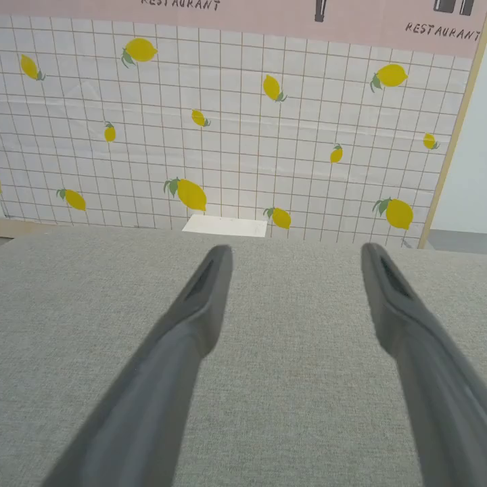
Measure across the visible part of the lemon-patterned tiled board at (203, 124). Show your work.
Physical size ≈ 46.0 cm
Edges: (198, 212), (210, 30)
Size in pixels = √((210 - 198)² + (212 - 30)²) = 182 px
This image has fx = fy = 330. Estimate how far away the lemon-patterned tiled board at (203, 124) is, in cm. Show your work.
Depth = focal length · physical size / size in pixels = 330 · 46.0 / 182 = 83.4 cm
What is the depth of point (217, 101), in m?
0.811
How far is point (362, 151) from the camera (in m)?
0.860
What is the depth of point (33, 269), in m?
0.344
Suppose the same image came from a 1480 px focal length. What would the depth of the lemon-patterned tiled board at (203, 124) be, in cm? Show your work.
Depth = focal length · physical size / size in pixels = 1480 · 46.0 / 182 = 374.1 cm
